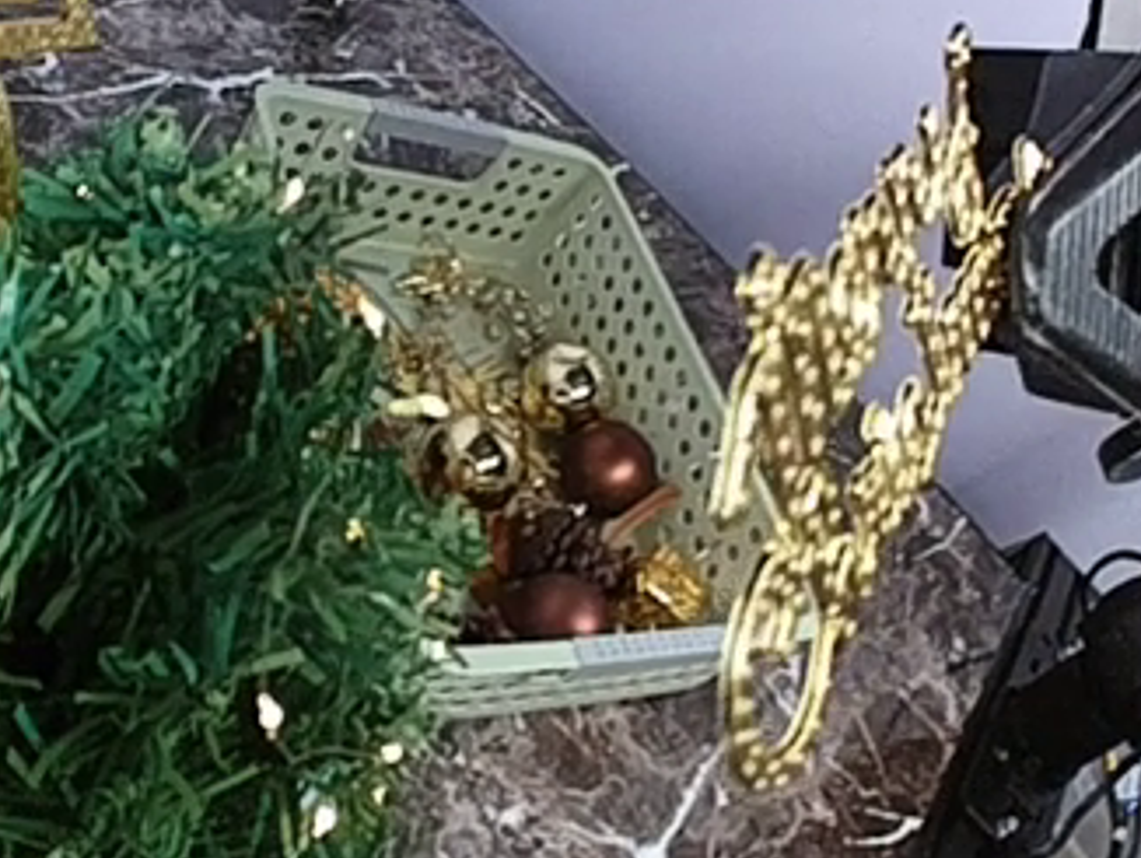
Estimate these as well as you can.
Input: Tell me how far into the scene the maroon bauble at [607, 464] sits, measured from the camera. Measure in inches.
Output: About 22.2 in
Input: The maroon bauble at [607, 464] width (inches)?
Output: About 1.8 in
